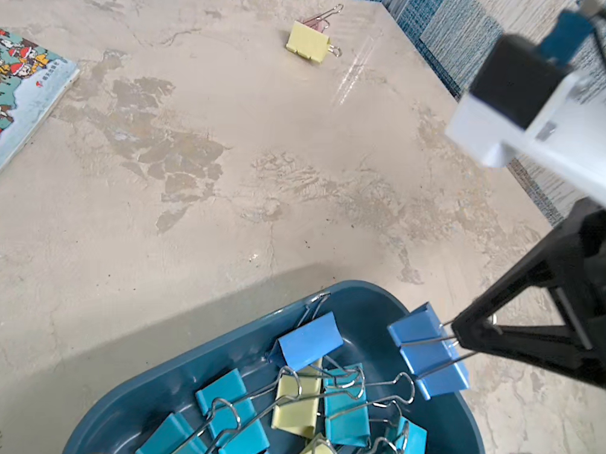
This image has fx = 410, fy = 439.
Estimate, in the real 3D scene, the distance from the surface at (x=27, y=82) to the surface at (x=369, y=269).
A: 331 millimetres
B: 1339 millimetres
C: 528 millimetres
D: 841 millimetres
A
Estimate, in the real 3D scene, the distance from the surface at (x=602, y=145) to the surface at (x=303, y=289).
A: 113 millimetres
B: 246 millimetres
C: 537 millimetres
B
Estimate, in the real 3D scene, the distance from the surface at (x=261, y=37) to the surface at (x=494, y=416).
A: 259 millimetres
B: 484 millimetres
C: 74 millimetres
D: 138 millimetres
B
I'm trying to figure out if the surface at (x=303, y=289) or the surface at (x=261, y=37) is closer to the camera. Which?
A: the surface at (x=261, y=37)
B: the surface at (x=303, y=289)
B
